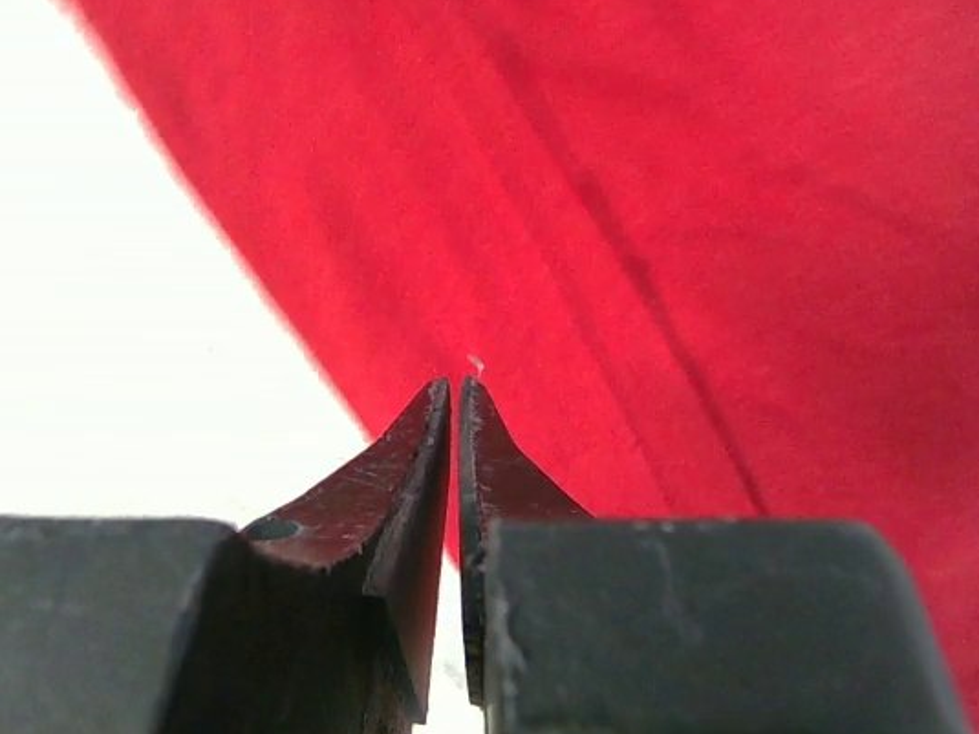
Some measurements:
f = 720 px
Q1. Determine whether the red cloth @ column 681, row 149 is within 6 centimetres of the end-effector fingertips.
A1. No

